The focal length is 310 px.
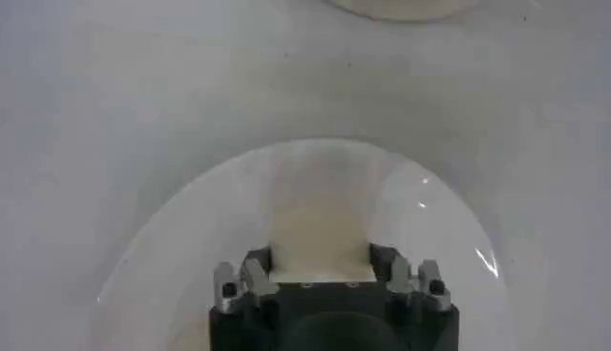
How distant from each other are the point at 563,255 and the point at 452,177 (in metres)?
0.139

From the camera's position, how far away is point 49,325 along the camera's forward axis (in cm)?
20.3

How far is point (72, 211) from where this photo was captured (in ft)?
0.679

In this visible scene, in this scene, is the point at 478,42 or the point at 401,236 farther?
the point at 478,42

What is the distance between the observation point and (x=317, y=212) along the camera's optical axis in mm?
201

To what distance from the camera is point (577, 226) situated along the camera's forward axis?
292 millimetres

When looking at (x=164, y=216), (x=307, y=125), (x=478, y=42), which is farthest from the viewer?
(x=478, y=42)

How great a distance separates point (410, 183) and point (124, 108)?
0.699ft

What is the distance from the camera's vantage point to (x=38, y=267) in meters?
0.202

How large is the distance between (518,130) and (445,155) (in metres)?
0.080

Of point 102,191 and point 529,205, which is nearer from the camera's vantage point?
point 102,191

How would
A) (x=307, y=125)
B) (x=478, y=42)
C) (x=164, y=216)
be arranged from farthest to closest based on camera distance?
1. (x=478, y=42)
2. (x=307, y=125)
3. (x=164, y=216)

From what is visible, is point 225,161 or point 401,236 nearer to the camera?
point 225,161

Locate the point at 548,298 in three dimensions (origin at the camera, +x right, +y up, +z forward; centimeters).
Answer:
(22.2, -10.9, 28.4)

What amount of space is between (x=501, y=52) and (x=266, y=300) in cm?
29.4

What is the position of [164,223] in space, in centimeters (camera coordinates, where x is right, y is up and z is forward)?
(-9.4, -2.9, 20.3)

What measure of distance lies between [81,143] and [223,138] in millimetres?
94

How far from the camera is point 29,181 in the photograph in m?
0.202

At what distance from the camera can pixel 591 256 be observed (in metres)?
0.294

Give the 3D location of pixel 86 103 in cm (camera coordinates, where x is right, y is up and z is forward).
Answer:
(-15.1, 5.2, 21.0)

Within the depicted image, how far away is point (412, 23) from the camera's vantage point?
261 millimetres

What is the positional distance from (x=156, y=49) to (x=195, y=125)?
6.0 centimetres

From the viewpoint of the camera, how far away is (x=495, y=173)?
274 mm
